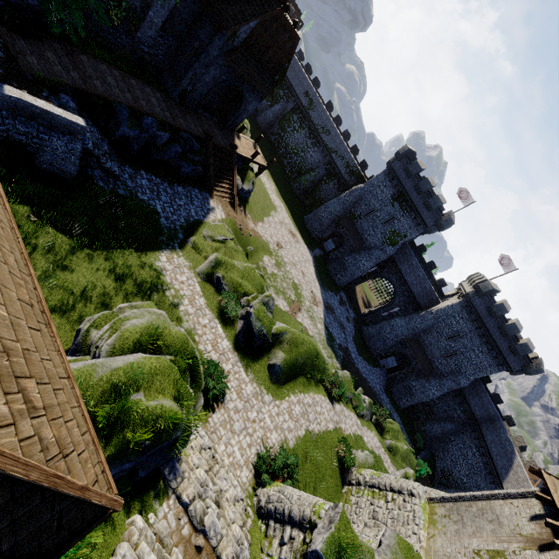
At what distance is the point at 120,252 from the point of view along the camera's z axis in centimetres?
1383

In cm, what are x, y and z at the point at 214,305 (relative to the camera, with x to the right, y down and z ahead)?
(-388, 154, 1666)

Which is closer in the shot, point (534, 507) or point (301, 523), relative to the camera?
point (301, 523)

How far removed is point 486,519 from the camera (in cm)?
1299

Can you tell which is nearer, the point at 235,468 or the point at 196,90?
the point at 235,468

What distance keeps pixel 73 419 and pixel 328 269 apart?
4076 cm

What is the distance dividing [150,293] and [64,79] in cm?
1094

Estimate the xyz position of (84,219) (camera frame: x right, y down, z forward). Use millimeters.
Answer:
(-8911, -2731, 12758)

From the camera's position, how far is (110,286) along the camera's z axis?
12648 millimetres

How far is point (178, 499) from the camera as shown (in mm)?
8445

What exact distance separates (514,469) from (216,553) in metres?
38.5

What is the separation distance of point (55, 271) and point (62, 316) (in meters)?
1.97

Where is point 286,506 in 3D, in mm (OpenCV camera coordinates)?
(263, 9110, 11234)

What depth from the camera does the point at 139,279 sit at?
45.6 feet

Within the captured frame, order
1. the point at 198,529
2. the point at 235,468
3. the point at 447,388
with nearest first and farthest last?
the point at 198,529, the point at 235,468, the point at 447,388

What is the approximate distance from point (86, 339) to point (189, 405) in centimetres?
425

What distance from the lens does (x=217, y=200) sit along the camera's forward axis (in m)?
22.9

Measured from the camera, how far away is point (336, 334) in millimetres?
33531

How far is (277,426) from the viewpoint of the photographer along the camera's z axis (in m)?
15.4

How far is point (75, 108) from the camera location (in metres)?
13.4

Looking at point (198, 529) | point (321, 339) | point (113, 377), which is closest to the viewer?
point (113, 377)

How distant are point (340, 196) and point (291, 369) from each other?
30282 mm
